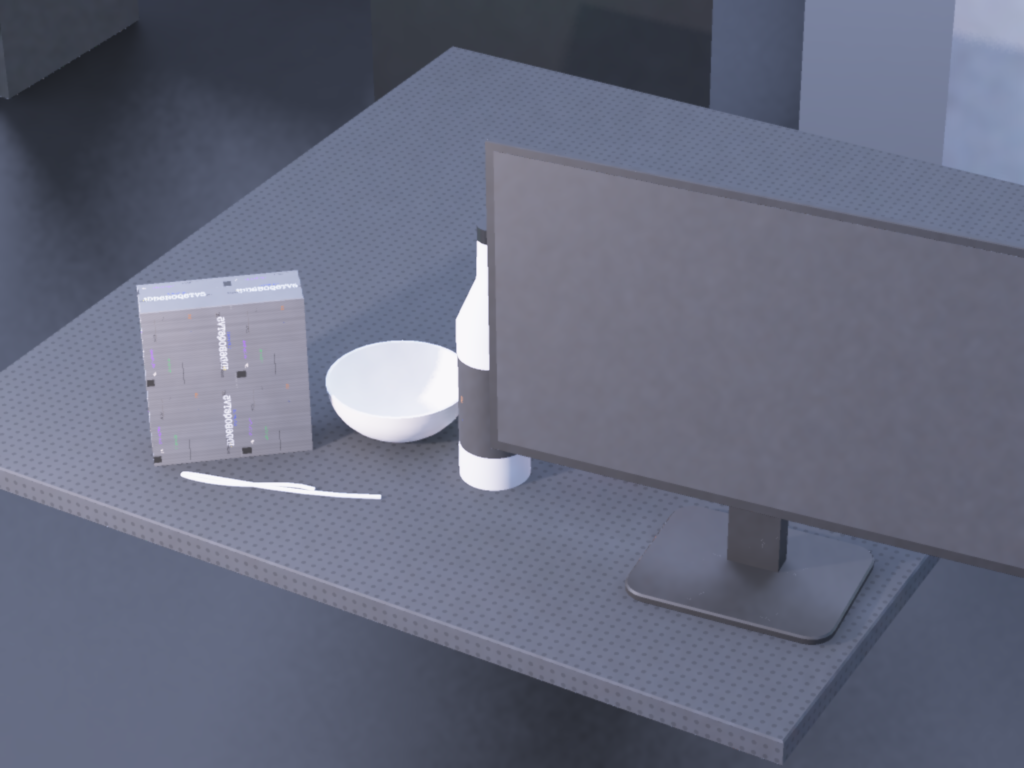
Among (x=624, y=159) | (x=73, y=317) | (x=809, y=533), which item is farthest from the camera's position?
(x=73, y=317)

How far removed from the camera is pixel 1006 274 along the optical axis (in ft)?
8.118

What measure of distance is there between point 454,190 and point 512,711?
0.719 m

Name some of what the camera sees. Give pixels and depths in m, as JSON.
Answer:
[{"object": "box", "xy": [226, 367], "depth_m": 2.907}]

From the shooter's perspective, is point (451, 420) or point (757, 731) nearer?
point (757, 731)

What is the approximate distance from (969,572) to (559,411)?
134.7 centimetres

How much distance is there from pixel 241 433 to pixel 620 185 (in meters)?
0.580

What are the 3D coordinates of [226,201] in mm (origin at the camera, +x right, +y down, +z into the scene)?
(-511, -327, 4918)

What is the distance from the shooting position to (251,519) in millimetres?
2872

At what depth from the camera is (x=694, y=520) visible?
2.845m

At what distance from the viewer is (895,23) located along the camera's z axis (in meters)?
5.528

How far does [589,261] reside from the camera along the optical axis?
8.732 feet

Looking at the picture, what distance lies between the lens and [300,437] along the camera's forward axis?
2.969 metres

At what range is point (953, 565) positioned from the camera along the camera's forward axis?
3.961 metres

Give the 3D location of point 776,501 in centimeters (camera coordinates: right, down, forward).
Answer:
(26.1, 11.6, 271.0)

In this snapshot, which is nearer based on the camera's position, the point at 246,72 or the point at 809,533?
the point at 809,533

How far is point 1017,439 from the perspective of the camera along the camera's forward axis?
8.386ft

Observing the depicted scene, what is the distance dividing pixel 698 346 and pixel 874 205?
0.849m
